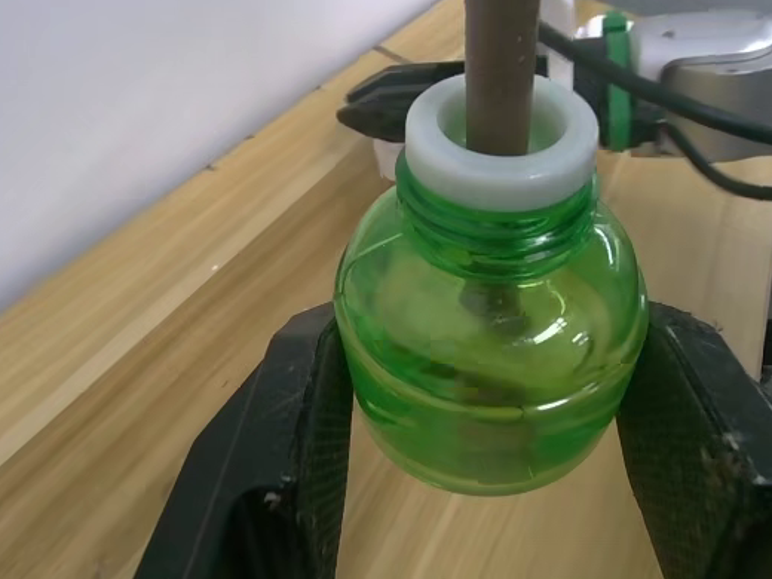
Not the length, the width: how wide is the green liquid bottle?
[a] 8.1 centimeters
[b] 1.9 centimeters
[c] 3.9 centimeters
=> c
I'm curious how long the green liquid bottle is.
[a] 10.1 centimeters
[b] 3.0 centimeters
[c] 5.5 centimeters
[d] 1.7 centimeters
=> c
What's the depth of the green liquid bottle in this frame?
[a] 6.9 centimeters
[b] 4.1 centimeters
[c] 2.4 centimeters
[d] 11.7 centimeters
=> a
